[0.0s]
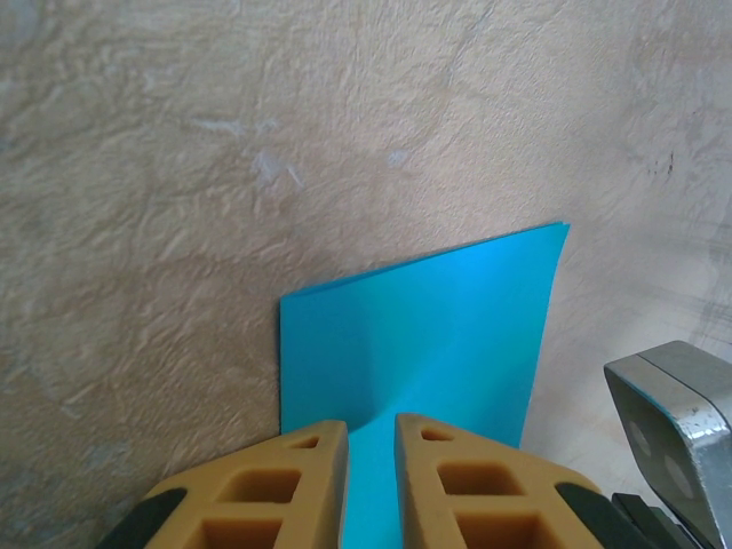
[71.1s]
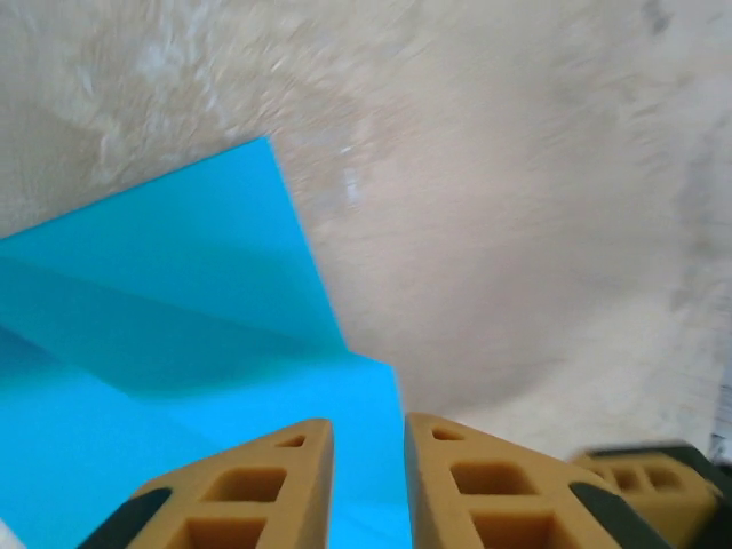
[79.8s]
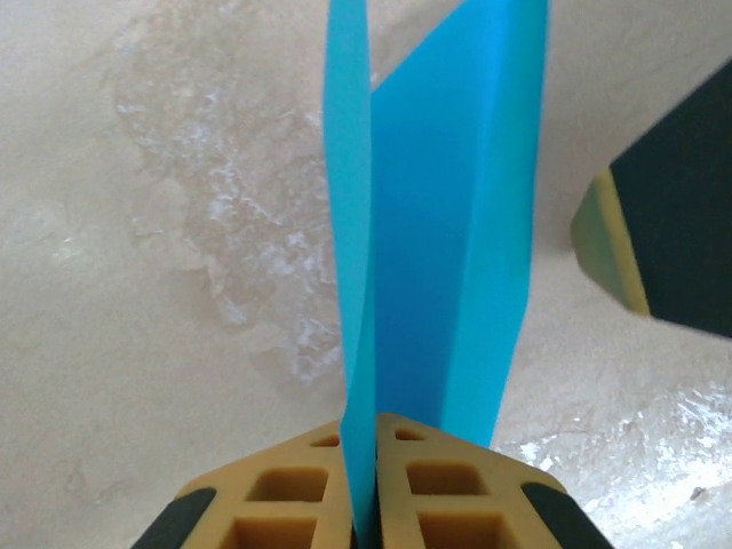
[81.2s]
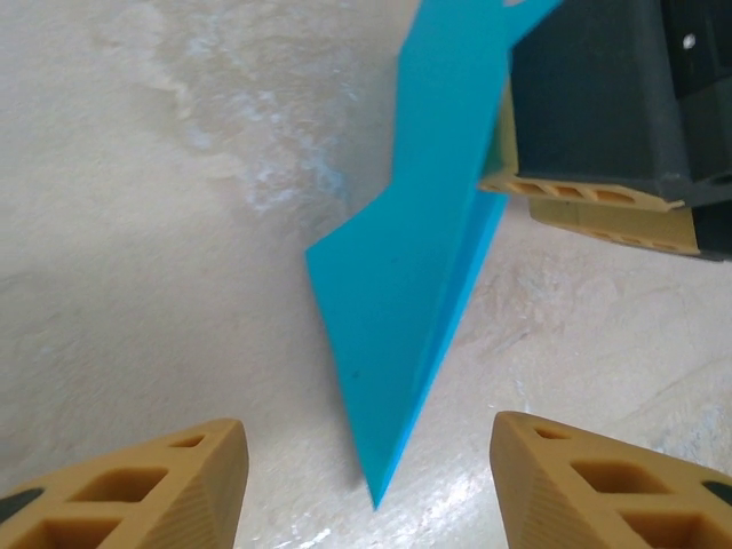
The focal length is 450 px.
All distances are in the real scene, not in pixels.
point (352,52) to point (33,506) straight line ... 19.8 centimeters
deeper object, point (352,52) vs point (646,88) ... point (352,52)
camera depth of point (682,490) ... 6.0 centimeters
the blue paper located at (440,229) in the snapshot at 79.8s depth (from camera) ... 14.8 centimeters
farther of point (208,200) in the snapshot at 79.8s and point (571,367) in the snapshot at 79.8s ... point (208,200) in the snapshot at 79.8s
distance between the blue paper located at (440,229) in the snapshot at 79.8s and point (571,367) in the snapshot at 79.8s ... 6.2 centimeters
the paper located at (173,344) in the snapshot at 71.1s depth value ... 11.9 centimeters
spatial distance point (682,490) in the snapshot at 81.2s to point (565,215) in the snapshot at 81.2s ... 14.0 centimeters
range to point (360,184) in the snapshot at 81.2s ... 18.9 centimeters
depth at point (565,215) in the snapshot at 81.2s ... 18.4 centimeters
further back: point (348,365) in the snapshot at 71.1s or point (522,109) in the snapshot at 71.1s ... point (522,109) in the snapshot at 71.1s
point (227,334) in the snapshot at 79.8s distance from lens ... 15.9 centimeters
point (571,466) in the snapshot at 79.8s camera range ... 14.1 centimeters
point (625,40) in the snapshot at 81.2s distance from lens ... 9.9 centimeters
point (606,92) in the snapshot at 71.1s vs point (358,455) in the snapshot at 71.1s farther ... point (606,92) in the snapshot at 71.1s
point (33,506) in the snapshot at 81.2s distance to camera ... 6.1 centimeters
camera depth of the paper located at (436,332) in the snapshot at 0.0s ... 10.5 centimeters
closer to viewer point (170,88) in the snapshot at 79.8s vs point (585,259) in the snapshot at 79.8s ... point (585,259) in the snapshot at 79.8s
